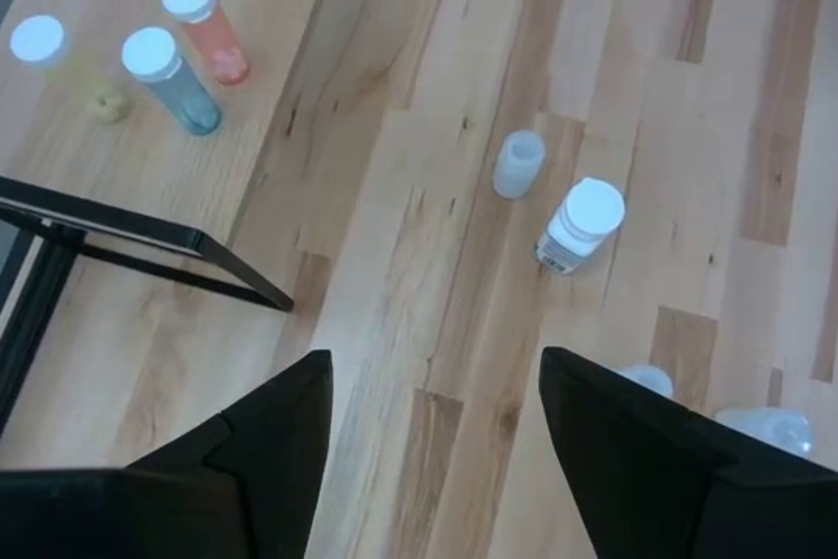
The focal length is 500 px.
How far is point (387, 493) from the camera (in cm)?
38.6
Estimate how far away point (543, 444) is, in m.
0.39
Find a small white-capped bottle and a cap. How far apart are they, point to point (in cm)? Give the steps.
Small white-capped bottle: pixel (525, 149), depth ≈ 37.6 cm
Cap: pixel (152, 55), depth ≈ 24.1 cm
Offset across the image ≈ 21.6 cm
Depth offset = 37.6 - 24.1 = 13.5 cm
Distance = √(offset across the image² + depth offset²) = √(21.6² + 13.5²) = 25.5 cm
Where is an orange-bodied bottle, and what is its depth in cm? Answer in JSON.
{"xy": [218, 47], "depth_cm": 28.0}
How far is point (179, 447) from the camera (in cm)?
6.5
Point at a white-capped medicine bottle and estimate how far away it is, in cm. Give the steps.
Location: (590, 215)
Edge pixels: (557, 211), (603, 241)
Size in pixels = √((603 - 557)² + (241 - 211)²) = 55 px
Real size ≈ 3.6 cm
Depth = focal length · real size / size in pixels = 500 · 3.6 / 55 = 32.7 cm
